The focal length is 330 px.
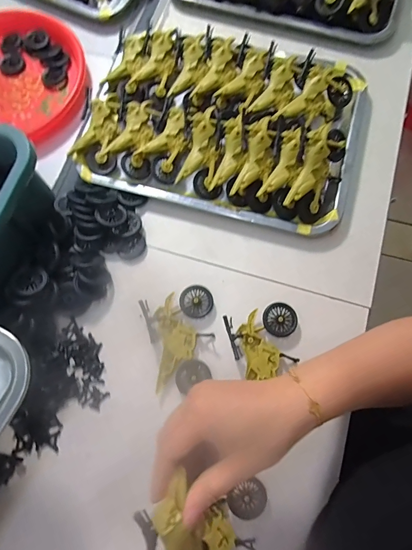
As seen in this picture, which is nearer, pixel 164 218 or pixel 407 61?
pixel 164 218

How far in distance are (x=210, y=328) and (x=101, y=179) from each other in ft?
0.77

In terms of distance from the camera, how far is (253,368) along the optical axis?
14.19 inches

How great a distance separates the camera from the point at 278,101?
1.422 ft

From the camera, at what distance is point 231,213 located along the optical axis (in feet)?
1.34

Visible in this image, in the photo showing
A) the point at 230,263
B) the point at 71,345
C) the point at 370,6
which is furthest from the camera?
the point at 370,6

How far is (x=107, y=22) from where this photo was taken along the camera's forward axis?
50.0 cm

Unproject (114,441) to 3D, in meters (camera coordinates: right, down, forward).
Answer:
(-0.099, 0.179, 0.360)

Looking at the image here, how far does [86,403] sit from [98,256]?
16.9 centimetres

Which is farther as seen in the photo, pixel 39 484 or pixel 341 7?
pixel 341 7

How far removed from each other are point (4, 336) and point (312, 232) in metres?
0.33

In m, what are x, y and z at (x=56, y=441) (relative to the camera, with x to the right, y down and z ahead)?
(-0.160, 0.178, 0.357)

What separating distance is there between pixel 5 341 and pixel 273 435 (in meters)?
0.22

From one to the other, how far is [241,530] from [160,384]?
0.16 m

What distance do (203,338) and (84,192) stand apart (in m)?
0.23

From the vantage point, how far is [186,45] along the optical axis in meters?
0.45

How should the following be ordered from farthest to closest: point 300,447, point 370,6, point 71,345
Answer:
point 370,6 > point 71,345 > point 300,447

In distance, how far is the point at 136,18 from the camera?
51.3 centimetres

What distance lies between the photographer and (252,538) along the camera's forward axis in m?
0.33

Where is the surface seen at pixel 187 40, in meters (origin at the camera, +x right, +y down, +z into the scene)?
(-0.025, -0.315, 0.449)

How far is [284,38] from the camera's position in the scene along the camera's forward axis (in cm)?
50.6

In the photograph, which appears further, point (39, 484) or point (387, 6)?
point (387, 6)

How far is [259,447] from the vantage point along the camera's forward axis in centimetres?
21.5
